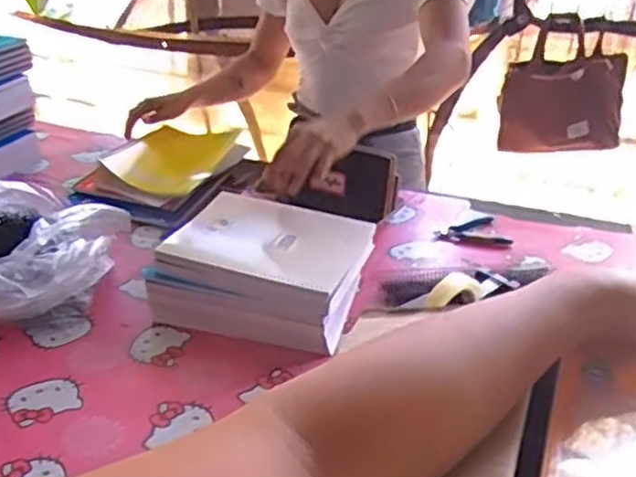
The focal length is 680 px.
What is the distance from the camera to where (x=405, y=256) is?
3.633ft

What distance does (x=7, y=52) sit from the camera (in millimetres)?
1272

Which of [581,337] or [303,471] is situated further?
[581,337]

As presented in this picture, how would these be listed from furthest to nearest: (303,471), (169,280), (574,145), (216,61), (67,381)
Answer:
(216,61)
(574,145)
(169,280)
(67,381)
(303,471)

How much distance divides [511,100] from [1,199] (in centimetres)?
120.5

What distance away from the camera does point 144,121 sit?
1.37m

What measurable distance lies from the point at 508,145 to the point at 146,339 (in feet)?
3.76

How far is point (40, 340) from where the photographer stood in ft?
2.84

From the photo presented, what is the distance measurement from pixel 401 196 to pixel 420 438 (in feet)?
3.15

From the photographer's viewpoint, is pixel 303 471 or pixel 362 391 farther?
pixel 362 391

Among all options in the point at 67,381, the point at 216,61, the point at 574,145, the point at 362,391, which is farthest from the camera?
the point at 216,61

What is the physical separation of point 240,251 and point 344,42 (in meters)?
0.50

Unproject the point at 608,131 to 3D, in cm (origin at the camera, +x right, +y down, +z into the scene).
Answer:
(65.9, -24.3, 164.0)

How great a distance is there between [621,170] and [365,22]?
86.5 centimetres

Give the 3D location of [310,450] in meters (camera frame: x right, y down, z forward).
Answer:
(-0.003, 0.087, 0.277)

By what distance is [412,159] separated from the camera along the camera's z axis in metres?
1.48

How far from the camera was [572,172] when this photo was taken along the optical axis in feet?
5.96

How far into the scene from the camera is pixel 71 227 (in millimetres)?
898

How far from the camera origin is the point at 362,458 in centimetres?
29.0

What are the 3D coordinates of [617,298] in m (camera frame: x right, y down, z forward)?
(0.165, 0.034, 0.393)

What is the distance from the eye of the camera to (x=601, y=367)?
0.41 m

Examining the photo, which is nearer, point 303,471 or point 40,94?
point 303,471

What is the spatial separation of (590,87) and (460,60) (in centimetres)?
64.6
